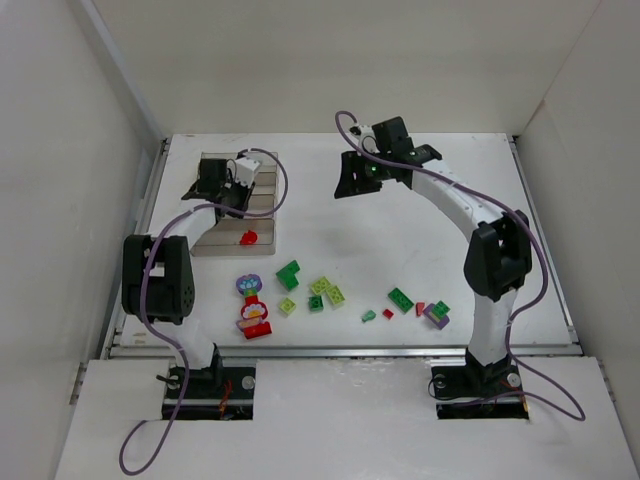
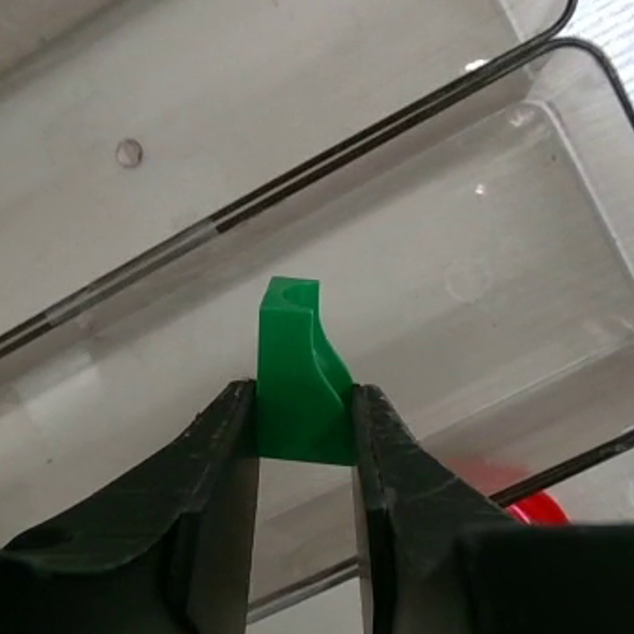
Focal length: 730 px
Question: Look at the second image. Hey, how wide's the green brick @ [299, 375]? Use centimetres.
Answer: 1.7

